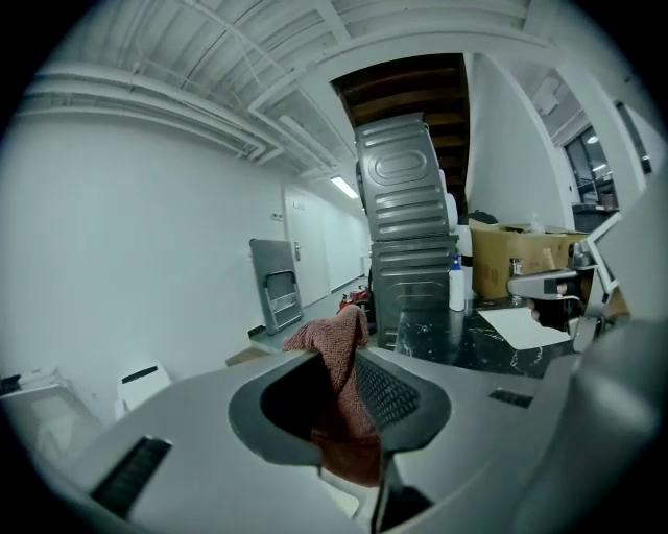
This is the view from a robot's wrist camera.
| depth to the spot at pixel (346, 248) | 441 cm. |
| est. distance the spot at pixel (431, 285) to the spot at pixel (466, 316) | 44 cm. |
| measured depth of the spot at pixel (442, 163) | 154 cm. |
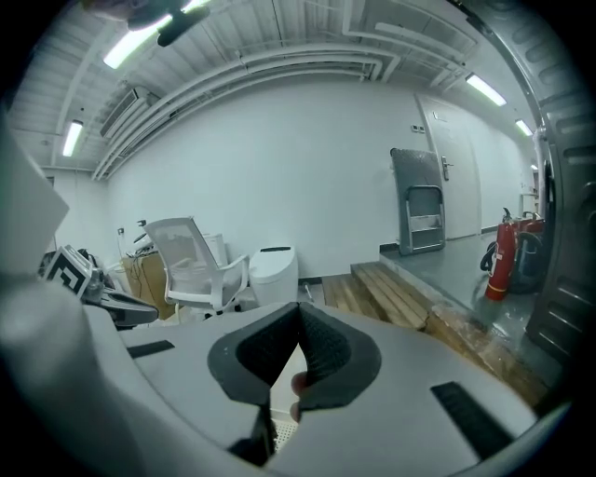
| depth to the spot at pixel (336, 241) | 152 cm. |
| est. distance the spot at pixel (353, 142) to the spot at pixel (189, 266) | 187 cm. |
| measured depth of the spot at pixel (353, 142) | 136 cm. |
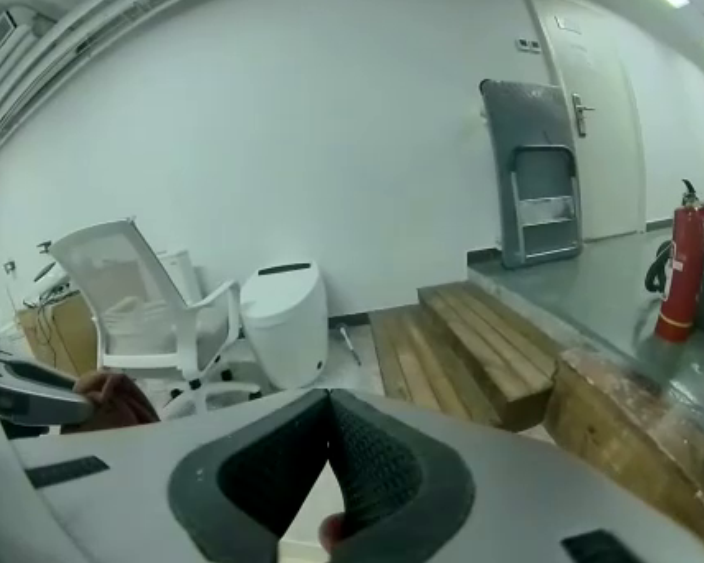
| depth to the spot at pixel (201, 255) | 150 cm. |
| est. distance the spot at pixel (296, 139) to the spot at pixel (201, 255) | 99 cm. |
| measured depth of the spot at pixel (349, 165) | 139 cm. |
